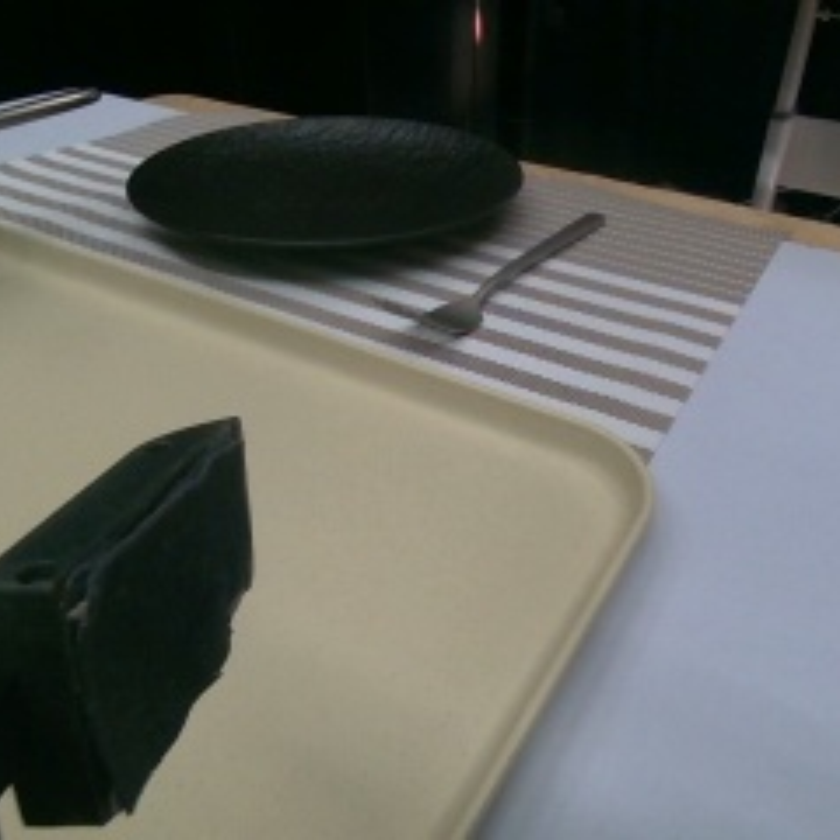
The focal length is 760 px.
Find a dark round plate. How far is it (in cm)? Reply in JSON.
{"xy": [323, 173], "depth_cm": 45.0}
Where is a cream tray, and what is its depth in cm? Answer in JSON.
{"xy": [103, 383], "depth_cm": 27.6}
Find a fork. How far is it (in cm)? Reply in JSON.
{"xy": [512, 271], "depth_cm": 36.0}
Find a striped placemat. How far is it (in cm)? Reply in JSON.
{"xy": [628, 330], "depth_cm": 32.5}
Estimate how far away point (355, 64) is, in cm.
150.9
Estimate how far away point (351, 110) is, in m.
1.544
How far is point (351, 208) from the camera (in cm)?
40.9
